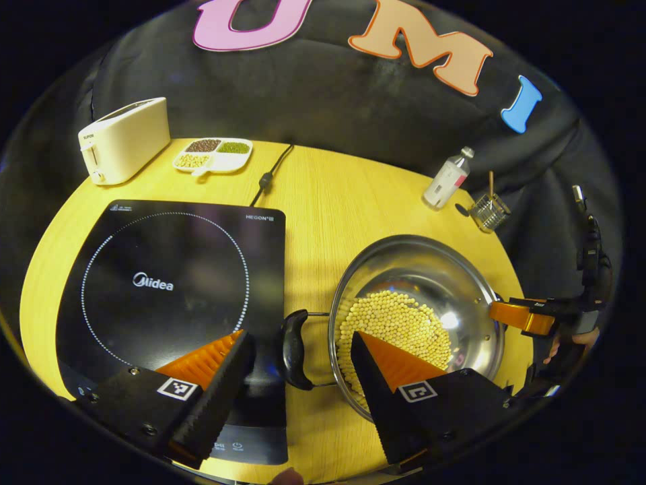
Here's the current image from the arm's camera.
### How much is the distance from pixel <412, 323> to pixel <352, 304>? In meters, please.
Around 0.093m

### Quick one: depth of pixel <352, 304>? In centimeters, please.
Around 24.2cm

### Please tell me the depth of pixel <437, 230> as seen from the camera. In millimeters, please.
Around 413mm

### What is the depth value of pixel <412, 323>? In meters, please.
Around 0.248m

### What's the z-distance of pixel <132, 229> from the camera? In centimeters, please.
Around 17.1cm

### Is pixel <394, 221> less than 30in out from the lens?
Yep

